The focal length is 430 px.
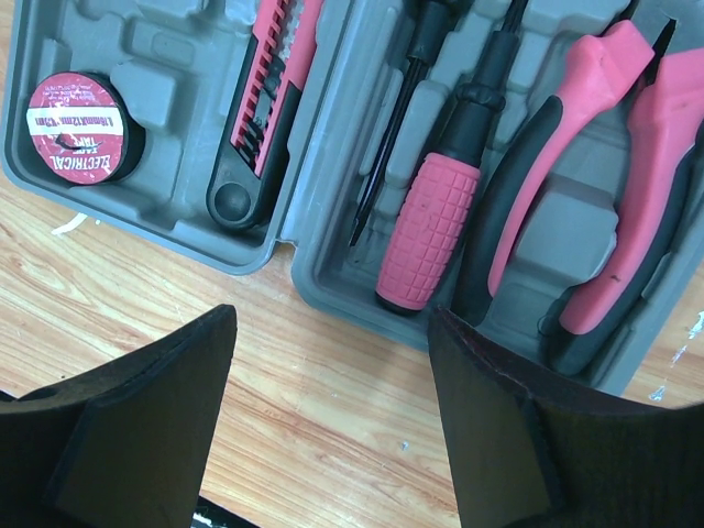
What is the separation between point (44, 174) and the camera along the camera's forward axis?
17.4cm

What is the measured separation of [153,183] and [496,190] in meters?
0.14

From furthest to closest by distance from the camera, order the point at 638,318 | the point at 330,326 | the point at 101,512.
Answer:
the point at 330,326
the point at 638,318
the point at 101,512

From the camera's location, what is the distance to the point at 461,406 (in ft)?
0.35

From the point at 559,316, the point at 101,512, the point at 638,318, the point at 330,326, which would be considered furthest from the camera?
the point at 330,326

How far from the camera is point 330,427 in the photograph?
7.62 inches

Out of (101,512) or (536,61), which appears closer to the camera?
(101,512)

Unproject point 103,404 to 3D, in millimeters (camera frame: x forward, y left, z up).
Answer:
(70, 40, -24)

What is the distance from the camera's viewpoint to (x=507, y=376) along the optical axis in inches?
3.40

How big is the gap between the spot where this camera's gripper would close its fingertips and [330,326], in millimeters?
36

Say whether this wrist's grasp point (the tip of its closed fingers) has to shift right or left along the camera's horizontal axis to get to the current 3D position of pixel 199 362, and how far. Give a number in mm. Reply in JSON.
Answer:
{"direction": "left", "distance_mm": 33}

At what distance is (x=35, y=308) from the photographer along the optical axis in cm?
21.2

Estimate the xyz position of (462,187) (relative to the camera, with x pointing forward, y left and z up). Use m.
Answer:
(0.140, -0.037, 0.024)

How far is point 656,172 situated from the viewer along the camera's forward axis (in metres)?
0.13

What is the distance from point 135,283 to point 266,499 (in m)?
0.12

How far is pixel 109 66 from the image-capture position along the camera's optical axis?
16.7 centimetres

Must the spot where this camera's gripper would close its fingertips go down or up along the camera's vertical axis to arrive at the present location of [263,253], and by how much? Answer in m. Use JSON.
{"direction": "up", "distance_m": 0.022}

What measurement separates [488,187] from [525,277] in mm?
40

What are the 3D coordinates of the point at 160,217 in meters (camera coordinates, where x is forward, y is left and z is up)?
(0.172, 0.076, 0.018)

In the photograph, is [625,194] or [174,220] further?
[174,220]

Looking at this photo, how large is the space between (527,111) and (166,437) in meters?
0.14

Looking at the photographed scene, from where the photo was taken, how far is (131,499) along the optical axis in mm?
79

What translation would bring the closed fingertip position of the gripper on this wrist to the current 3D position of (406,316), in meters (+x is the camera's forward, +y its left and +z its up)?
(0.005, -0.027, 0.000)

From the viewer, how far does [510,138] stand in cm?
14.6

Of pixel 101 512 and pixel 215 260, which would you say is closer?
pixel 101 512

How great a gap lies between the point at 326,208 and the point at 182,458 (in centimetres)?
8.7

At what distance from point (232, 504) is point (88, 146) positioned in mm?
179
